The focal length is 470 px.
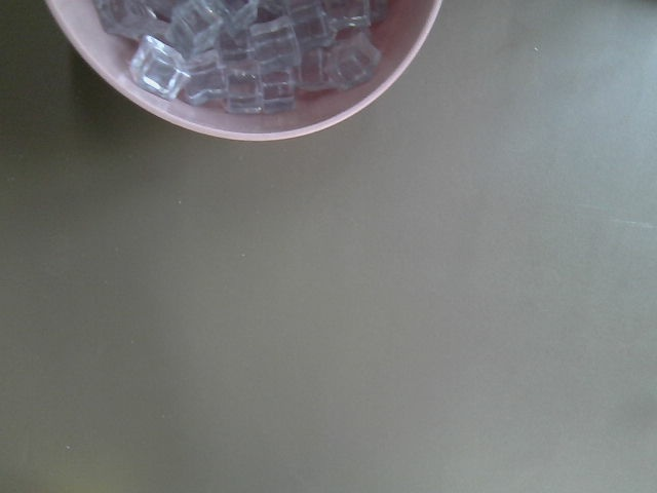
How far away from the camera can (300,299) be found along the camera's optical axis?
36.6 cm

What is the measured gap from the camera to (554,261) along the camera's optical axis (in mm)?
401

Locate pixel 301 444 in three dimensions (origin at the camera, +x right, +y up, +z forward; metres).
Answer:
(-0.024, -0.165, 0.393)

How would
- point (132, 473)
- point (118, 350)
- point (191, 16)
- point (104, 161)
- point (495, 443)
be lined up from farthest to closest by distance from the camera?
point (495, 443) > point (132, 473) > point (118, 350) > point (104, 161) > point (191, 16)

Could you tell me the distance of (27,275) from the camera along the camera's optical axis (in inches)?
12.82

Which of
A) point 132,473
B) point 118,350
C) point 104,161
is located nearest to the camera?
point 104,161

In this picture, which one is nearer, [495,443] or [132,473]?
[132,473]

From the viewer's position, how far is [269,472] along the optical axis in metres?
0.394

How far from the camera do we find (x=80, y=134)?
313 mm

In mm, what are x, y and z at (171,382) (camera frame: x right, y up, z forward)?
(-120, -105, 361)

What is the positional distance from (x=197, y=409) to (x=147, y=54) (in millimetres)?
258

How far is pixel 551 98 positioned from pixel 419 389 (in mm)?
258

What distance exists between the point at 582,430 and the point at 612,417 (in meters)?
0.033

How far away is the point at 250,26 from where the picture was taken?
26.9 centimetres

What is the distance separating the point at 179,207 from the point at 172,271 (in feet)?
0.154

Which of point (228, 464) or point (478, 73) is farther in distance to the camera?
point (228, 464)

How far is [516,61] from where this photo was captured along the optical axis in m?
0.357

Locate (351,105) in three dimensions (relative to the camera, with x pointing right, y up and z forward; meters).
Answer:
(0.011, 0.073, 0.249)

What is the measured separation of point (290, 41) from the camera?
0.895 ft

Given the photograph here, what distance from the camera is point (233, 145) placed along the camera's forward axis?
332 mm

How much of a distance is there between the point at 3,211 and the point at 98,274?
72 mm

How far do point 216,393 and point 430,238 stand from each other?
207 millimetres

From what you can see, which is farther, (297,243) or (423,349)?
(423,349)
